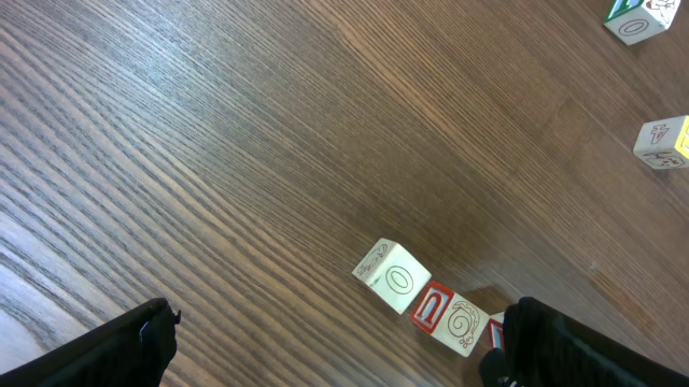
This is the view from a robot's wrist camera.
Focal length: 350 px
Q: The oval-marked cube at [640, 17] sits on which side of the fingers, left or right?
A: right
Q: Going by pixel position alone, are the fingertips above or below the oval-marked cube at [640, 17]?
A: below
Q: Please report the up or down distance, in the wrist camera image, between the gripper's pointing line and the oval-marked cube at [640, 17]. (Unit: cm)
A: up: 7.7
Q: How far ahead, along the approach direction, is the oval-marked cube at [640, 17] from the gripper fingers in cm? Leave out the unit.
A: 22.3
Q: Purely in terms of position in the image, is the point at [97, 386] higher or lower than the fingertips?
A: lower
